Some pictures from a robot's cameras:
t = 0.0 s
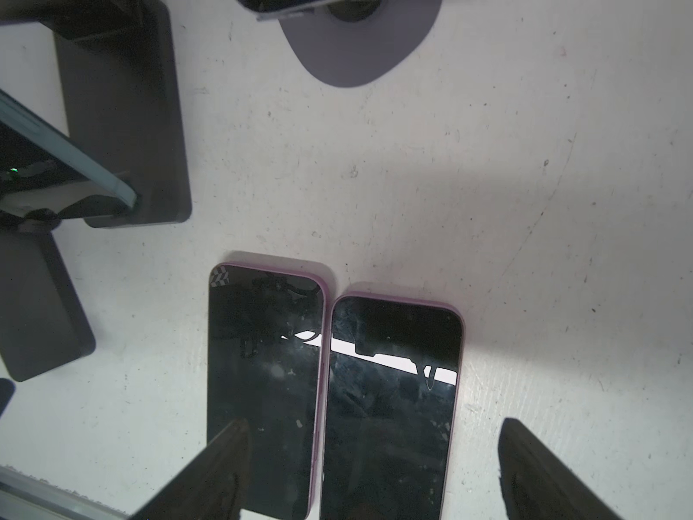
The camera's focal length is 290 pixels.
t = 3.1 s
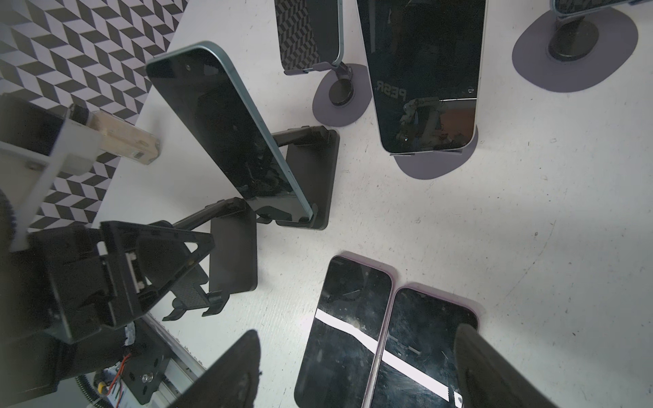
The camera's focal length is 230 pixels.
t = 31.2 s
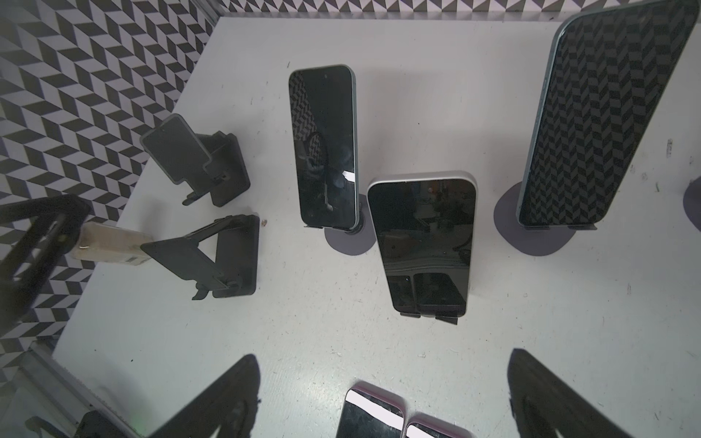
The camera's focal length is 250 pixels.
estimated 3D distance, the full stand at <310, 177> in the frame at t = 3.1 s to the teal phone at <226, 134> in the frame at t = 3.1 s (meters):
0.114
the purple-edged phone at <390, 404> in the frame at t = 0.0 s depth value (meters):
0.155
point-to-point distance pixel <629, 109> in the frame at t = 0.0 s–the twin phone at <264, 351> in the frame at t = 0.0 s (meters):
0.212
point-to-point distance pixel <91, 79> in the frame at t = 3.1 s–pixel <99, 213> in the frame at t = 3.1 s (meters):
0.243
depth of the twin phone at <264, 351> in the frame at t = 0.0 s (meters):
0.170
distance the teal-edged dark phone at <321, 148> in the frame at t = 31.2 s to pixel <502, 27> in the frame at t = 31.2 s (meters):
0.335
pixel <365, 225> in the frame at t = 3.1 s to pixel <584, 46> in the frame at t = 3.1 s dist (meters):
0.243
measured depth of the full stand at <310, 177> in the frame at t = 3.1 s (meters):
0.272
